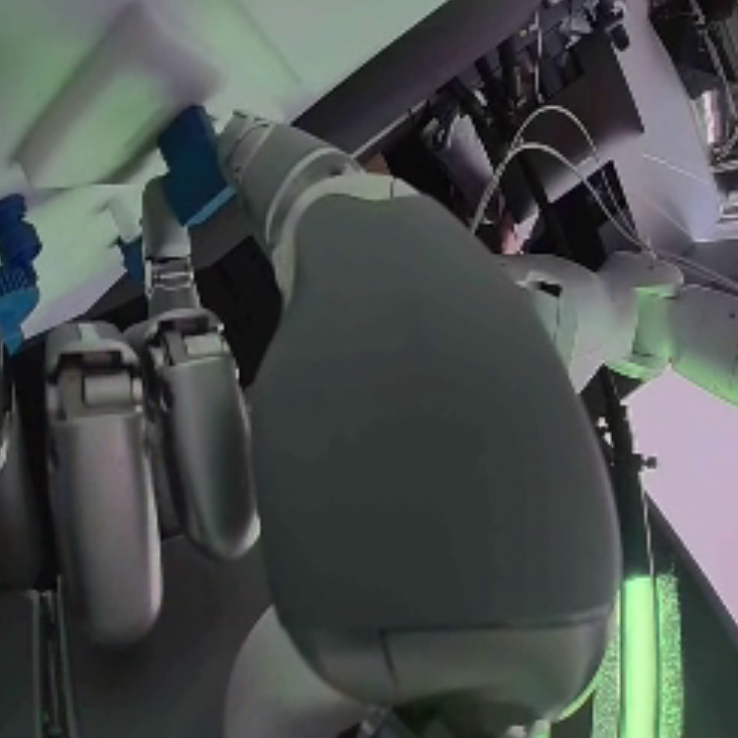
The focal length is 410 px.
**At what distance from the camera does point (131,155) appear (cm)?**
10.4

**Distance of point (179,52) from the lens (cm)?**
7.7

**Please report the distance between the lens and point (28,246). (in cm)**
8.7

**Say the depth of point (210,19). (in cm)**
8.4

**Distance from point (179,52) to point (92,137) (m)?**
0.029

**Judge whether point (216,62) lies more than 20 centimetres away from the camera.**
No.

